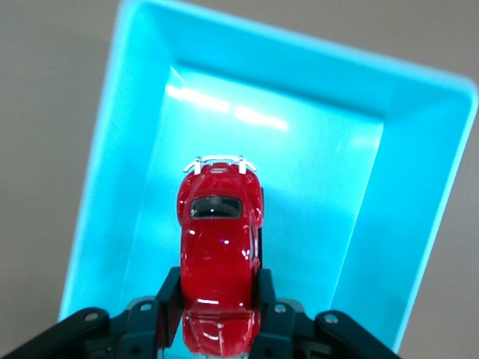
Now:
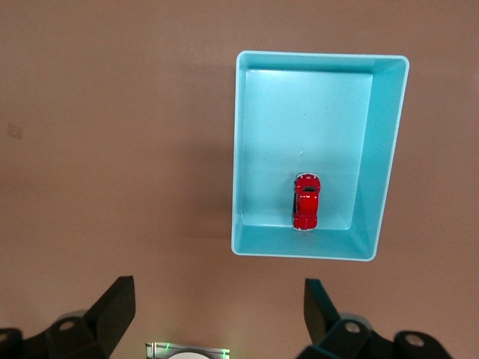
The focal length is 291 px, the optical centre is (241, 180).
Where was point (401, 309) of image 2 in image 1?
out of view
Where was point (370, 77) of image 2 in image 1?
[382, 128]
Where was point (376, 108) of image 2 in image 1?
[388, 181]
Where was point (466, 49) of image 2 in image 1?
out of view
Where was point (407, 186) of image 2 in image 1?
[413, 325]
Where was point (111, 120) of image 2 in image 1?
out of view
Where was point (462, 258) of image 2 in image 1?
out of view
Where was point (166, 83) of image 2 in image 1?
[27, 53]
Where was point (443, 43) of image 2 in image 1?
out of view
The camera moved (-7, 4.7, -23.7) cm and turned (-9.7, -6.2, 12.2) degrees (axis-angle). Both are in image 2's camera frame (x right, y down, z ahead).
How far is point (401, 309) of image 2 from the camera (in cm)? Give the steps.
Match in image 1: out of view, so can't triangulate
Depth by eye ~ 61.4 cm
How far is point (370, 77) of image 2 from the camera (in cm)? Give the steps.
Match in image 1: (382, 128)
Lens distortion: small
Corrected for the turn = (382, 128) rotated by (9.7, 6.2, -12.2) degrees = (411, 34)
Disparity in y = 34 - 77 = -43 px
Pixels from centre = 34 - 180 = -146 px
Depth = (focal length * move down - pixels from centre * move ahead) / disparity = (291 * 4.7 - (-146) * (-23.7)) / (-43) = (1367.7 - 3460.2) / (-43) = -2092.5 / (-43) = 48.7 cm
